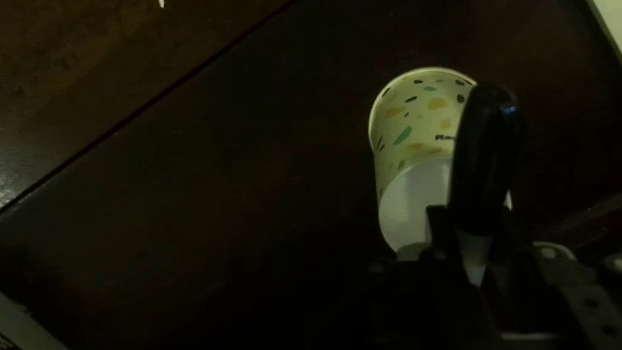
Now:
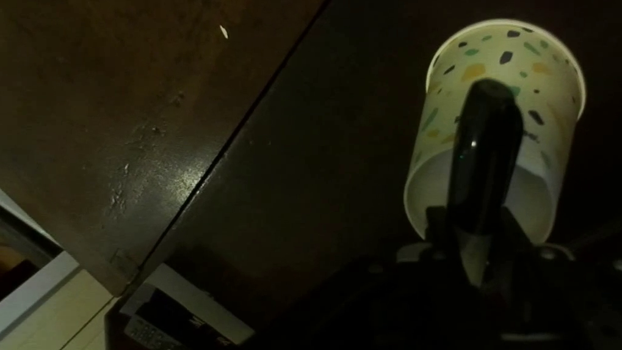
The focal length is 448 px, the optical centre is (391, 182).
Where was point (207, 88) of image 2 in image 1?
[115, 55]
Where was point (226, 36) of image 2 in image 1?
[161, 5]
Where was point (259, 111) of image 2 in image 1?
[178, 93]
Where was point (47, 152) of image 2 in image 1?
out of view
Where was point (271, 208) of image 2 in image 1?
[156, 205]
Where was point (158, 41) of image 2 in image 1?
out of view
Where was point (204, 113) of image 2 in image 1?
[101, 82]
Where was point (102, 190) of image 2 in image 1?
out of view
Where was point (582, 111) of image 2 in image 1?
hidden
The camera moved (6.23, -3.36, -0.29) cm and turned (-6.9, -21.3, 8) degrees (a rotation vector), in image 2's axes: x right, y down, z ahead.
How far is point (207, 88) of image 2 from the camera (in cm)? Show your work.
In image 1: (115, 55)
Lens distortion: small
Without the rotation = (115, 55) rotated by (6.9, 21.3, -8) degrees = (288, 42)
Parallax in x = 288 - 207 = 81 px
Pixels from centre = 288 - 391 = -103 px
Depth = (focal length × move right - pixels from centre × move ahead) / parallax = (448 × 6.23 - (-103) × (-0.29)) / 81 = (2791.04 - 29.87) / 81 = 2761.17 / 81 = 34.1 cm
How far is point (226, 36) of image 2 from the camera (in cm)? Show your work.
In image 1: (161, 5)
Lens distortion: small
Without the rotation = (161, 5) rotated by (6.9, 21.3, -8) degrees = (315, -14)
Parallax in x = 315 - 226 = 89 px
Pixels from centre = 315 - 391 = -76 px
Depth = (focal length × move right - pixels from centre × move ahead) / parallax = (448 × 6.23 - (-76) × (-0.29)) / 89 = (2791.04 - 22.04) / 89 = 2769 / 89 = 31.1 cm
